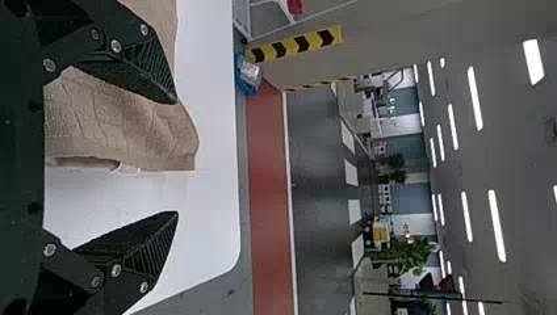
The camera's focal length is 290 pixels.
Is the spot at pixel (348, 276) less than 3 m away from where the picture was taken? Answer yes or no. no
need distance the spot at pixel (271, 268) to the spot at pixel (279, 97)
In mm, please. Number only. 1720
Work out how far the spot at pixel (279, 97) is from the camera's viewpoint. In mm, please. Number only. 3081
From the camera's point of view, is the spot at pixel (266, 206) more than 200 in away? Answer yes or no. no
